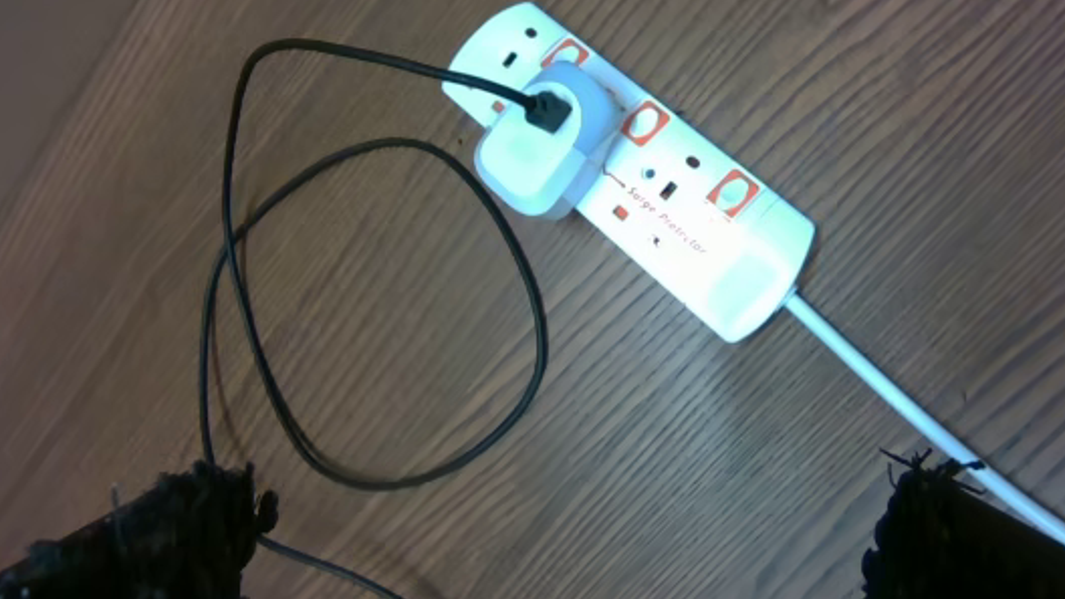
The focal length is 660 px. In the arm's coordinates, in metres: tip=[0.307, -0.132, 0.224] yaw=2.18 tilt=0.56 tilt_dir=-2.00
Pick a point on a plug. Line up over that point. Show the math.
Plug: pixel (545, 144)
Where the gripper would land: (722, 356)
Gap right in the picture ≈ -0.071 m
Gap up in the picture ≈ 0.096 m
Picture right, in the arm's axes = (cos(yaw), sin(yaw)) = (cos(2.18), sin(2.18)) = (-0.572, 0.820)
Picture up, in the arm's axes = (-sin(yaw), cos(yaw)) = (-0.820, -0.572)
Move = gap right × picture right + gap up × picture up = -0.071 × (-0.572, 0.820) + 0.096 × (-0.820, -0.572) = (-0.038, -0.113) m
New position = tip + move = (0.307, -0.132) + (-0.038, -0.113) = (0.269, -0.245) m
Length of the move = √((-0.038)² + (-0.113)²) = 0.119 m
Already lined up (within 0.02 m)? 0.119 ≥ 0.02, so no
